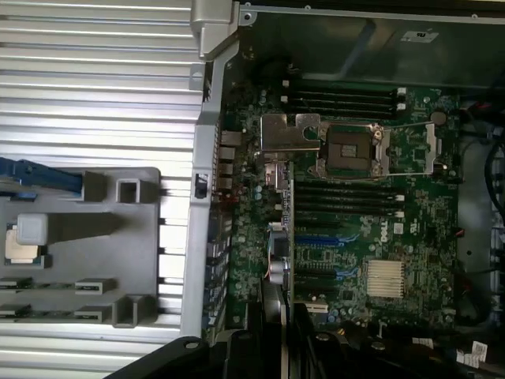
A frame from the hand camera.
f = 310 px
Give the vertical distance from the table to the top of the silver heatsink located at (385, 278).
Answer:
0.016 m
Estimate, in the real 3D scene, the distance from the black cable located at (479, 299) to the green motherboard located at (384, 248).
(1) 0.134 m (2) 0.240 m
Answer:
1
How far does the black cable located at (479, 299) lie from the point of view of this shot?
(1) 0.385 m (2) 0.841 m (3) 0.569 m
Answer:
1
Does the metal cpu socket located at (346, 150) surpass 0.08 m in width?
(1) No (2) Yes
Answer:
1
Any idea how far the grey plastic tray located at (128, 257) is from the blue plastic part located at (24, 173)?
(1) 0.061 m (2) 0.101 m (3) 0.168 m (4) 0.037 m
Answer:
3
